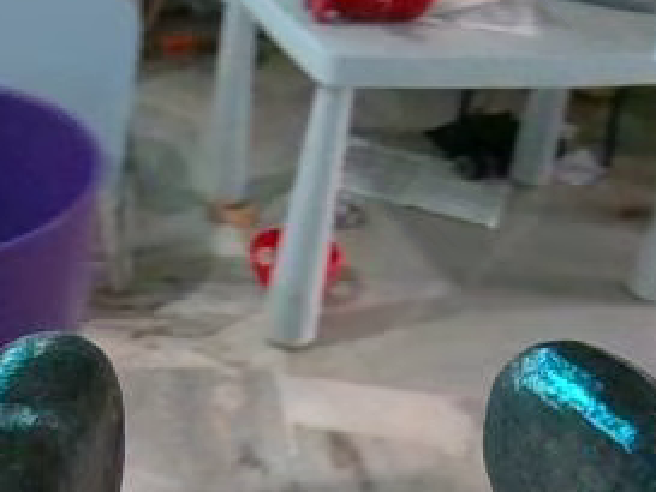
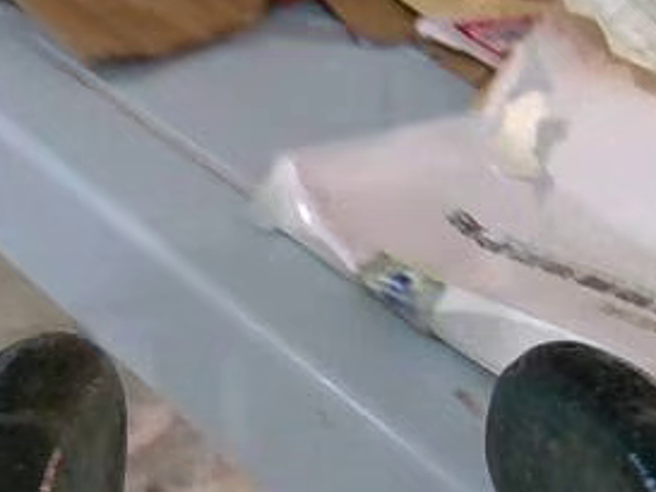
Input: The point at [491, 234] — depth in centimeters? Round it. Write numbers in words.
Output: twenty-four centimetres
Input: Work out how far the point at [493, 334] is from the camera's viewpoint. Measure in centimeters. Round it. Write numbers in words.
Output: twenty centimetres
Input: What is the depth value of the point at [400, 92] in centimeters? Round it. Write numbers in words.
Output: thirty-one centimetres
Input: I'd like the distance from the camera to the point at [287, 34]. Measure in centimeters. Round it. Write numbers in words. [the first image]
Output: one hundred thirty-eight centimetres
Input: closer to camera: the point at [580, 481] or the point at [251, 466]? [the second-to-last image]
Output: the point at [580, 481]
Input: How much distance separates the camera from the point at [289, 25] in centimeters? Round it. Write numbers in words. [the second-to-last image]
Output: one hundred thirty-seven centimetres
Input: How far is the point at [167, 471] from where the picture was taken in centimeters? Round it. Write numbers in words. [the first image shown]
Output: one hundred twenty centimetres
